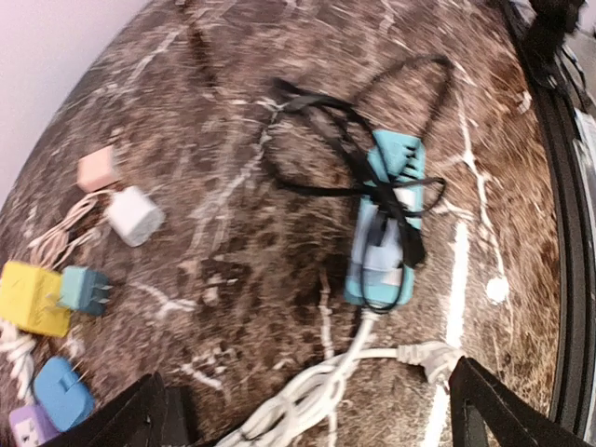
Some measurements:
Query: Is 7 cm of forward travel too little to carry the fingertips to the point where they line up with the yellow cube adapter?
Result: yes
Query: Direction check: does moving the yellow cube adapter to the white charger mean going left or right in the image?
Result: right
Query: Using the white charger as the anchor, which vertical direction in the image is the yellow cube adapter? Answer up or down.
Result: down
